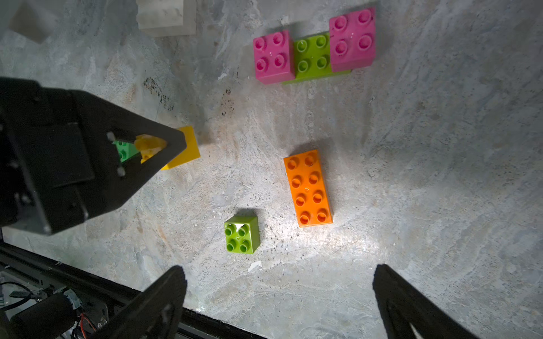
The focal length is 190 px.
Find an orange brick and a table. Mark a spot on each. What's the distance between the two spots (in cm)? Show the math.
Orange brick: pixel (307, 188), depth ≈ 17.7 cm
Table: pixel (338, 240), depth ≈ 19.3 cm
Gap in the image plane ≈ 6.1 cm
Depth gap = 19.3 − 17.7 = 1.6 cm
Straight-line distance = √(gap in the image plane² + depth gap²) = √(6.1² + 1.6²) = 6.3 cm
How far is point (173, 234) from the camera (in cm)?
25.8
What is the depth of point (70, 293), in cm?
32.8
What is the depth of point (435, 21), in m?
0.151
